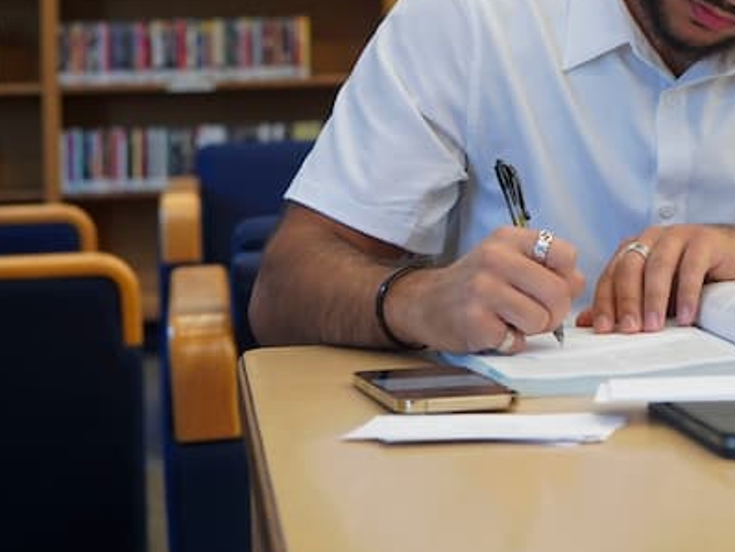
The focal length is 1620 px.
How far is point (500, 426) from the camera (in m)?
0.999
